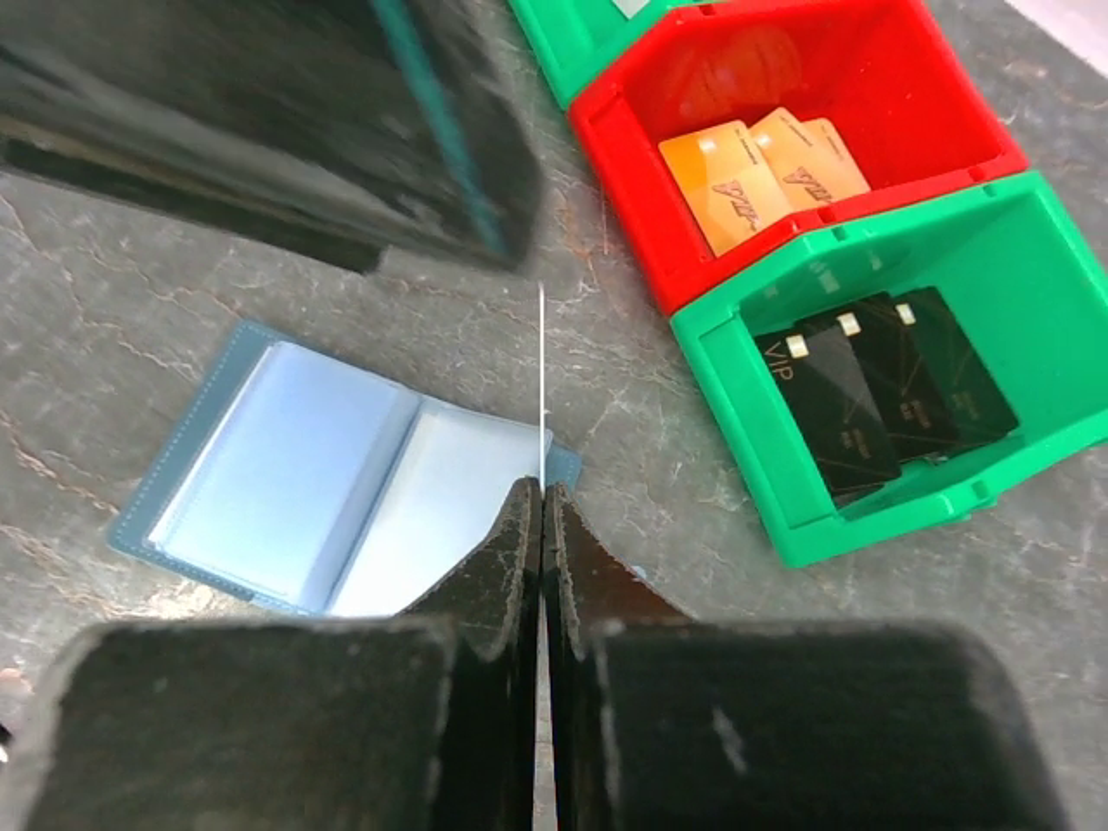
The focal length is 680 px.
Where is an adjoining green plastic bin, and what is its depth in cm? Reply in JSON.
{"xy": [998, 246], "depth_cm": 32.8}
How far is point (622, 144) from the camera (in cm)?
31.6
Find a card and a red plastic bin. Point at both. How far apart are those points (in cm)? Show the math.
Card: at (814, 367), depth ≈ 33.4 cm
Red plastic bin: at (868, 64), depth ≈ 36.2 cm
Difference in the image plane ≈ 17.1 cm
Depth difference = 36.2 - 33.4 = 2.8 cm
Distance = √(difference in the image plane² + depth difference²) = √(17.1² + 2.8²) = 17.3 cm
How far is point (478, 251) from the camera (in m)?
0.083
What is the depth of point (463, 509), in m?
0.273
